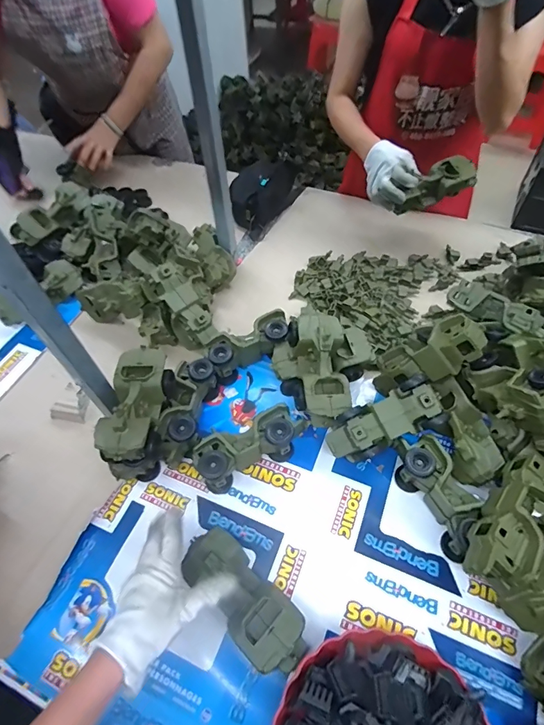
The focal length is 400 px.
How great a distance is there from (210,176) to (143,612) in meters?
0.714

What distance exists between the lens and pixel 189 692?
0.497 metres

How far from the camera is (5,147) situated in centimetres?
113.6

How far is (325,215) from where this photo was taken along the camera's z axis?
3.410ft

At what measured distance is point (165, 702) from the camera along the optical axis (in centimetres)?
48.9

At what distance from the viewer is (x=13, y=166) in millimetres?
1156

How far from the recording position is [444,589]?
550mm

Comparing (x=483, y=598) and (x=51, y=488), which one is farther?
(x=51, y=488)

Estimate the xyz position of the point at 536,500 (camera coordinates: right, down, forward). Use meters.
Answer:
(0.337, 0.175, 0.505)

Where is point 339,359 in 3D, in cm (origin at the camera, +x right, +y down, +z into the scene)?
(11.9, -0.5, 70.6)

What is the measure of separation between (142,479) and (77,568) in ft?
0.492

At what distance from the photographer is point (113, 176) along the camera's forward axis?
114.4cm

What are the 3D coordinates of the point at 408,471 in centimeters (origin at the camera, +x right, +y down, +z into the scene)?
(20.8, 16.7, 60.6)

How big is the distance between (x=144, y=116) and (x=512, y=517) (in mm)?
1329

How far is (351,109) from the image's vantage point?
911mm

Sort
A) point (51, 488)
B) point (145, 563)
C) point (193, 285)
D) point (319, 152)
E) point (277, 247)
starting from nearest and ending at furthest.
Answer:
point (145, 563) → point (51, 488) → point (193, 285) → point (277, 247) → point (319, 152)

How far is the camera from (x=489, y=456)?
0.579 m

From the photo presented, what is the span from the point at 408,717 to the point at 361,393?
45.3 cm

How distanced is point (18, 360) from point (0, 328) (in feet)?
0.334

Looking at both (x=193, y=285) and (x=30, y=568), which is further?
(x=193, y=285)

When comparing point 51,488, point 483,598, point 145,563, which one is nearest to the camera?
point 145,563

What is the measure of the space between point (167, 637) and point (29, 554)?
0.334 meters

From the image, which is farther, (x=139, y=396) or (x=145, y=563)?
(x=139, y=396)
